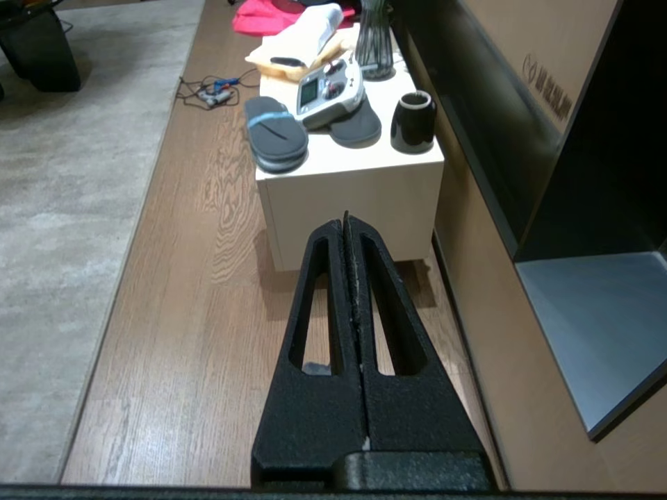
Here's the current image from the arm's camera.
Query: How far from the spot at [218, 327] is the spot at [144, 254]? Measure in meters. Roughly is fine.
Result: 0.4
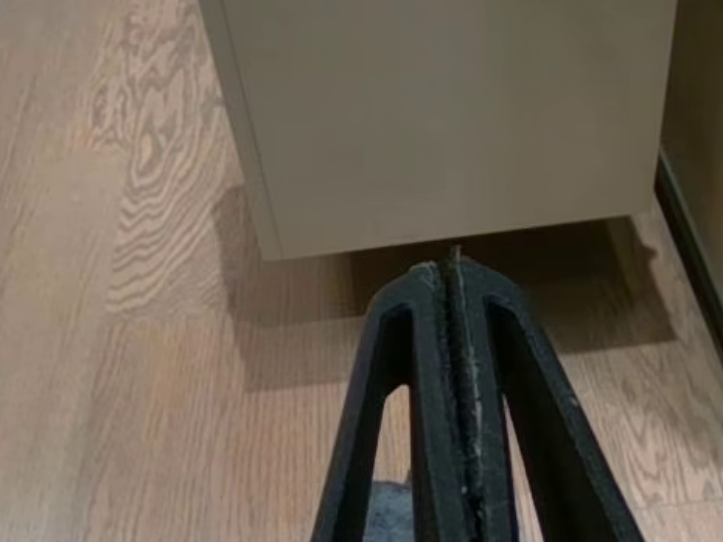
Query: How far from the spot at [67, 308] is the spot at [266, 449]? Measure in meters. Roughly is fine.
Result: 0.3
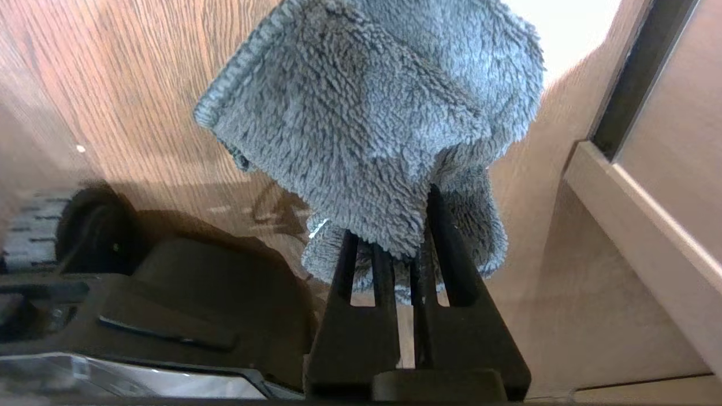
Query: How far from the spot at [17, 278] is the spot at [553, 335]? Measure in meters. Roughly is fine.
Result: 0.9
